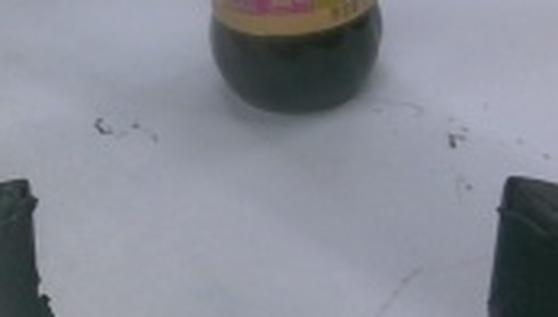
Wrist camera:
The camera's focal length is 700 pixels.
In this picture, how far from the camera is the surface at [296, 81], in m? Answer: About 0.252 meters
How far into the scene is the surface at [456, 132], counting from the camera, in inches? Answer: About 9.9 inches
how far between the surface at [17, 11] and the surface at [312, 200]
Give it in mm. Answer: About 220 millimeters
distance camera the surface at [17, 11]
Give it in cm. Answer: About 36.1 centimeters
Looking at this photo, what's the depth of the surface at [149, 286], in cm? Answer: About 20.4 centimeters
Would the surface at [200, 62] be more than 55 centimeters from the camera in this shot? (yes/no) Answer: No
